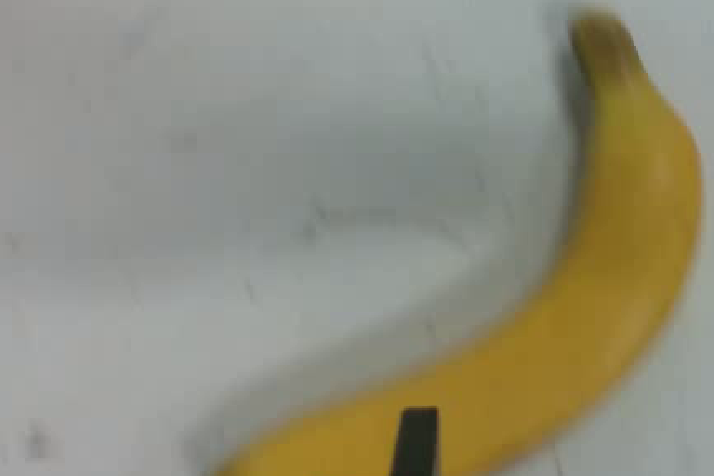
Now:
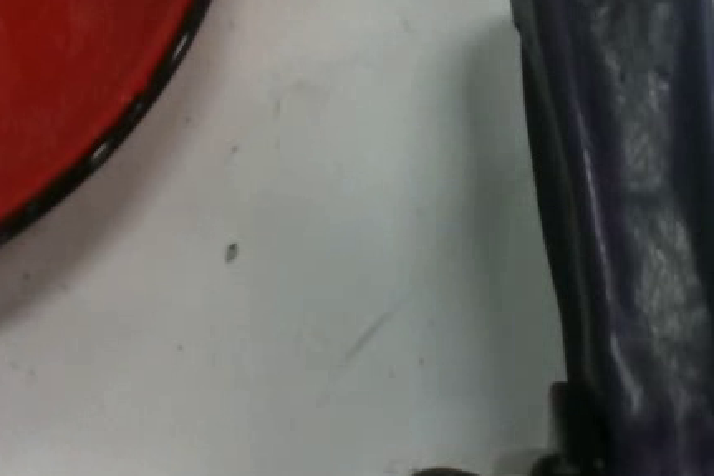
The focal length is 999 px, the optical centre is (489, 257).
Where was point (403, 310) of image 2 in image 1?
[170, 27]
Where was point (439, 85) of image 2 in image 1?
out of view
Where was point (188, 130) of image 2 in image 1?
out of view
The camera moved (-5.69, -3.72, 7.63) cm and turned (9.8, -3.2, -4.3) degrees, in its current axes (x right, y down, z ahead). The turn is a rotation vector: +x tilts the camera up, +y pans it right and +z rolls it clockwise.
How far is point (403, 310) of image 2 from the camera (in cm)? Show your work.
Same point in image 1: (170, 27)
Lens distortion: small
Without the rotation = (170, 27) rotated by (-9.8, 3.2, 4.3) degrees = (249, 184)
Shift in x = 249 − 403 = -154 px
Pixels from centre = 249 − 489 = -240 px
Depth = (focal length × move right − pixels from centre × move ahead) / shift = (999 × (-5.69) − (-240) × 7.63) / (-154) = (-5684.31 − (-1831.2)) / (-154) = -3853.11 / (-154) = 25.0 cm
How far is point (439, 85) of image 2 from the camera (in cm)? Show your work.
Same point in image 1: out of view, so can't triangulate
Depth by eye ≈ 26.2 cm
